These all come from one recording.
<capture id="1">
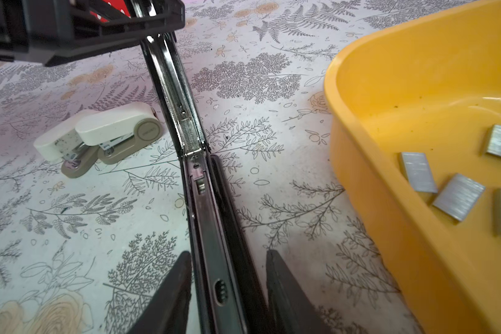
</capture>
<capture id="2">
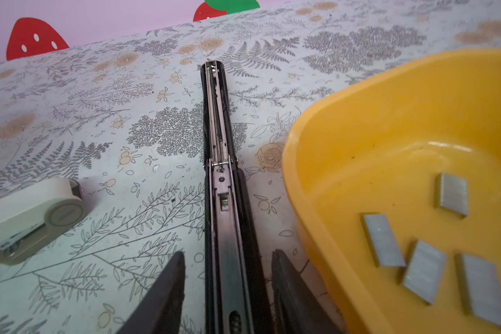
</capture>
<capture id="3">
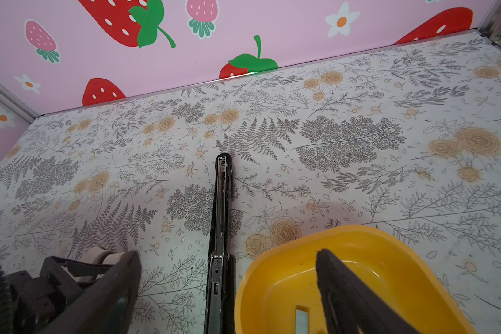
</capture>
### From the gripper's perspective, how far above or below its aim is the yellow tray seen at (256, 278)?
Down: 114 mm

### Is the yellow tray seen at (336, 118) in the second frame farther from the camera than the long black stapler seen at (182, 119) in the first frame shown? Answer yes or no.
No

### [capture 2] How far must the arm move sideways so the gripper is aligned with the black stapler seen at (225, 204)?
Left: 1 mm

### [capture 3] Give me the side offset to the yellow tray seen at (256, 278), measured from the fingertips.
Right: 29 mm

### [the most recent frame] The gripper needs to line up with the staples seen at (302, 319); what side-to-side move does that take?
Right: 76 mm

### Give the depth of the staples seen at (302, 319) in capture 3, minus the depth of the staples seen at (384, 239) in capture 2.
91 mm

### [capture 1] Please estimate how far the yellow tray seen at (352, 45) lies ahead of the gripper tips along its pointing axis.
67 mm

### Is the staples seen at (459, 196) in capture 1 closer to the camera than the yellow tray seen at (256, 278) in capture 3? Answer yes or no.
Yes

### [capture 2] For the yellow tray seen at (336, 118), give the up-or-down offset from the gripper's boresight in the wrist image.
Up: 47 mm

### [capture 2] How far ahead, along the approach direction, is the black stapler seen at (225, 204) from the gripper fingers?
39 mm

